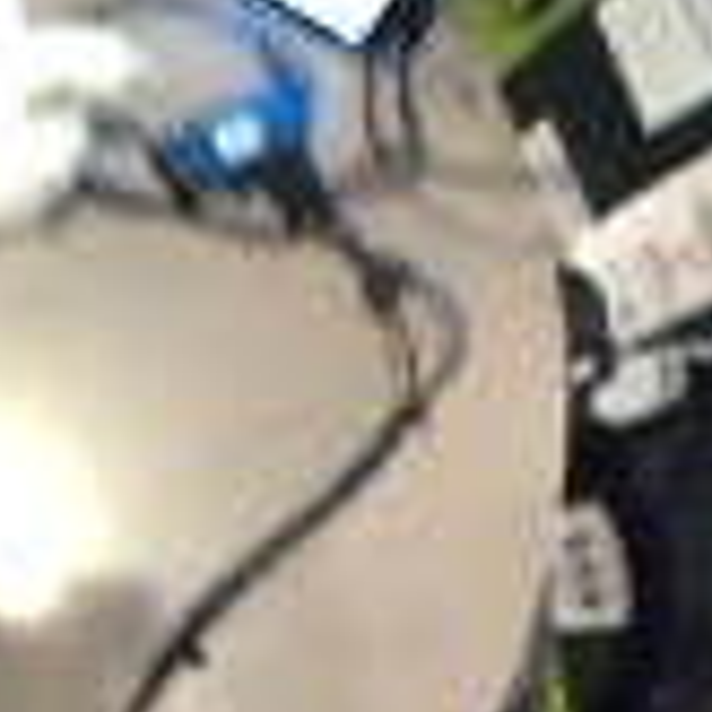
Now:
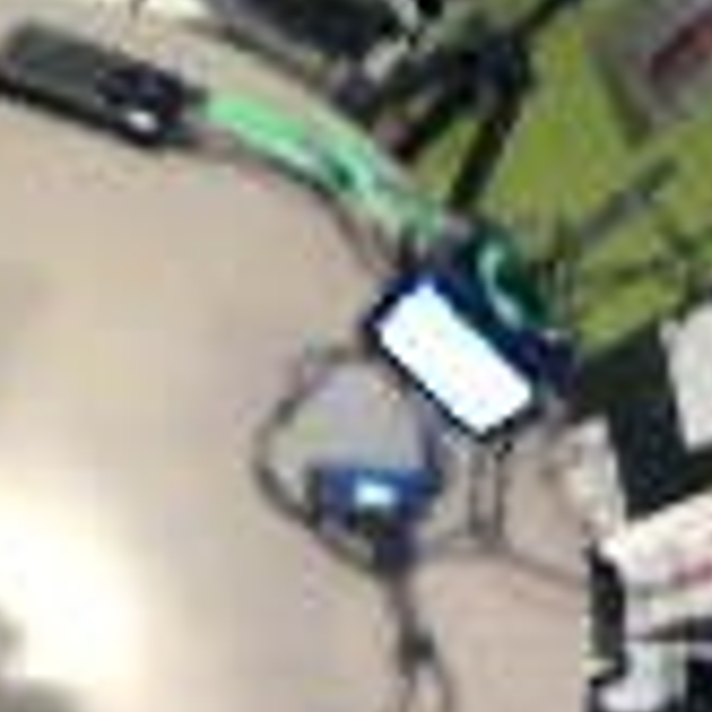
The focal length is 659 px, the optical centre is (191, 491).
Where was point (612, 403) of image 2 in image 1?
[555, 97]
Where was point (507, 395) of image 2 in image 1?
out of view
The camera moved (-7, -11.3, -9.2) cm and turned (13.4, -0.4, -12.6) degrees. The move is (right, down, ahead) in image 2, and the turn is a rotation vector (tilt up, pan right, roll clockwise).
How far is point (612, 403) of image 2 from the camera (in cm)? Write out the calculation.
In image 1: (555, 97)
Lens distortion: too large to triangulate
Estimated depth: about 107.5 cm
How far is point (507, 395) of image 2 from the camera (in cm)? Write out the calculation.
In image 1: out of view, so can't triangulate
Estimated depth: about 42.5 cm
